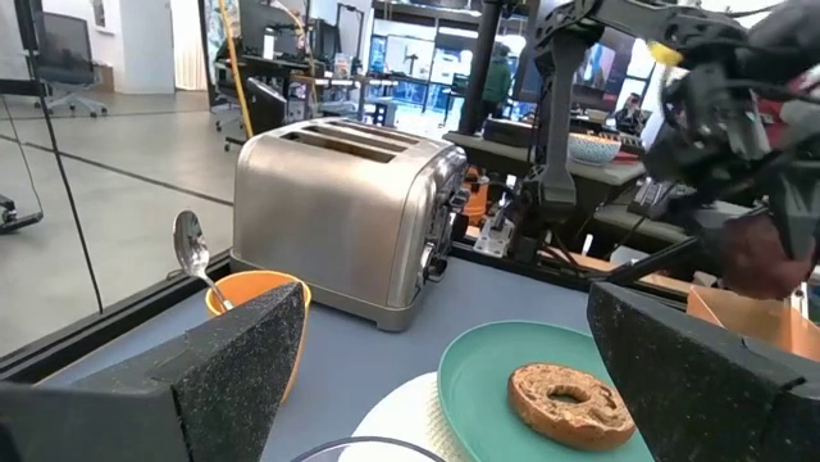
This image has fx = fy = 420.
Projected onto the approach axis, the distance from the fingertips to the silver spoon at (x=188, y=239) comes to 19.3 centimeters.
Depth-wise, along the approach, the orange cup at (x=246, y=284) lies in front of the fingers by 22.6 centimeters.
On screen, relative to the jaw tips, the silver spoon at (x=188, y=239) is higher.
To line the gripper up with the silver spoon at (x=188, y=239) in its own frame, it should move 18.0 centimeters to the left and 5.4 centimeters down.
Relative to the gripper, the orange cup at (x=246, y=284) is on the left.
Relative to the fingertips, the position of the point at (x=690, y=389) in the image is lower.
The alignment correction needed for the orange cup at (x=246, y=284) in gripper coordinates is 15.6 centimeters to the left and 10.7 centimeters down.
